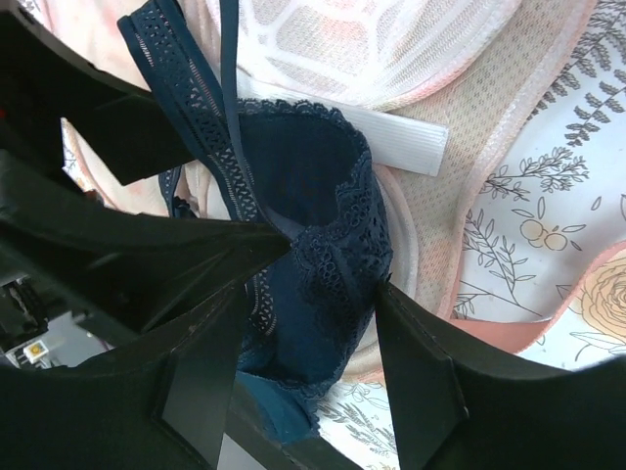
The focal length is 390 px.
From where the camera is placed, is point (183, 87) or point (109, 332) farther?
point (183, 87)

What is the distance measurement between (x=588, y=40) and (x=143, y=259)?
0.18 m

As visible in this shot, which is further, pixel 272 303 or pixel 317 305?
pixel 272 303

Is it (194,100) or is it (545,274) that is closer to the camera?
(545,274)

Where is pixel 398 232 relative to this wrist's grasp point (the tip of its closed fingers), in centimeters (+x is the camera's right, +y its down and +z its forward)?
(4.3, -2.2, 3.6)

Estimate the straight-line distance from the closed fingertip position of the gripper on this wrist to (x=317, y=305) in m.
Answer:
0.007

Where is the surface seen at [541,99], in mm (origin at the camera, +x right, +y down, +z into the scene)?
(87, -53, 145)

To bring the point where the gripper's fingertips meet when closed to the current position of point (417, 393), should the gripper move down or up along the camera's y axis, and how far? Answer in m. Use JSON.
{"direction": "down", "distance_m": 0.017}

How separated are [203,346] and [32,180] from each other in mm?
65

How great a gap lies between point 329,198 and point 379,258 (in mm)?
42

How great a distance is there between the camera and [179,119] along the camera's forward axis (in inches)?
7.81

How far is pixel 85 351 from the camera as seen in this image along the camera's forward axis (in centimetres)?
62.8

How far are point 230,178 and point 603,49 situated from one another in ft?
0.55

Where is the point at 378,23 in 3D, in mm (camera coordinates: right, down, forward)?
(27, -90, 158)

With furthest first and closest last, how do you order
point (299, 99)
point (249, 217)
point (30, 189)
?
point (249, 217), point (299, 99), point (30, 189)

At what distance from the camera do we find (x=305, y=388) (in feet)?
0.59

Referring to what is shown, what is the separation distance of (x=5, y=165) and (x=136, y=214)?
0.04 metres

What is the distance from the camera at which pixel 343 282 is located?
0.473ft

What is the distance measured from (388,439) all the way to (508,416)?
25.7 cm

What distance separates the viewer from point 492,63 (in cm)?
13.6

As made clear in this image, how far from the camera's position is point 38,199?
101mm

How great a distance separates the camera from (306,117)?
167 millimetres

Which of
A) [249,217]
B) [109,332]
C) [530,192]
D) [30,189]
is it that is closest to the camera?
[30,189]

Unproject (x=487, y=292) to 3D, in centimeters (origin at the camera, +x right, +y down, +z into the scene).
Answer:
(8.6, 2.6, 19.0)

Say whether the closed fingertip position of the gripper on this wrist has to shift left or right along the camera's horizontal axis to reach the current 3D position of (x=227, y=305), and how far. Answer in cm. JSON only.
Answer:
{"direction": "left", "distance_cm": 2.5}

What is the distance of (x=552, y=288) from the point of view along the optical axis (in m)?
0.17

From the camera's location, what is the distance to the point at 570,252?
6.34 inches
